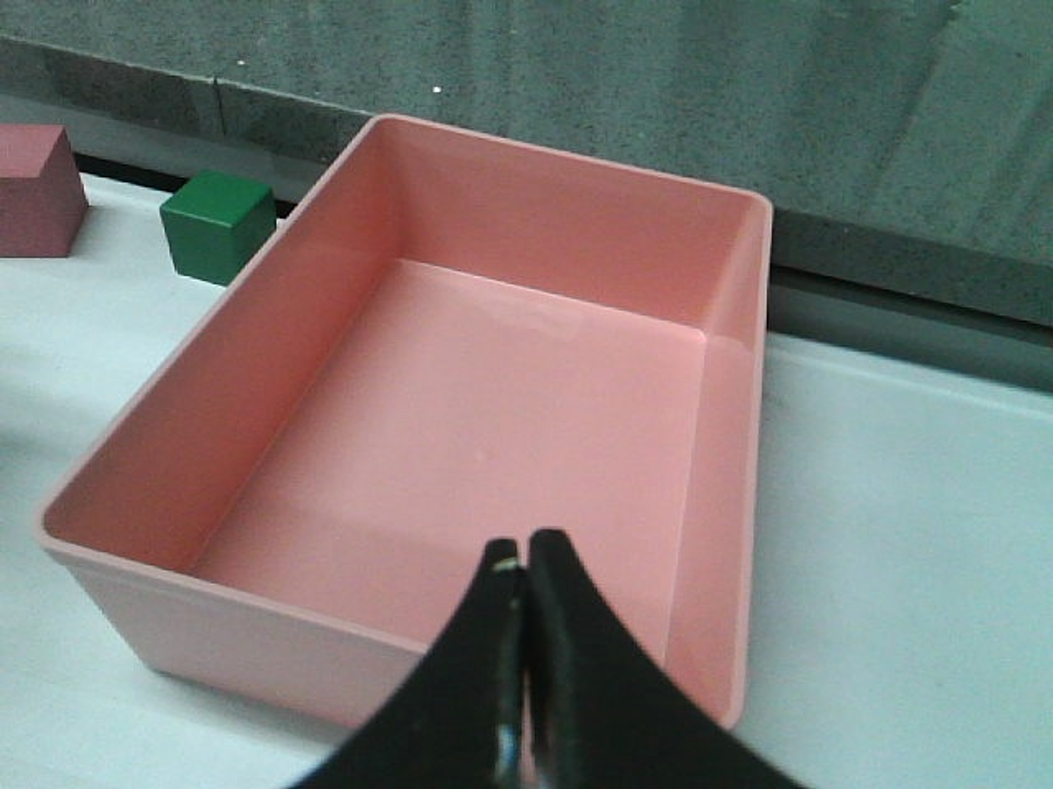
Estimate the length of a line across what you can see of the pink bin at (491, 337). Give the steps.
Physical size ~ 25.0 cm
Edge pixels: (128, 406), (755, 442)
Apparent size = sqrt((755 - 128)**2 + (442 - 406)**2) = 628 px
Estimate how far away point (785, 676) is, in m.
0.373
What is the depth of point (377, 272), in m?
0.528
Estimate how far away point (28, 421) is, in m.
0.431
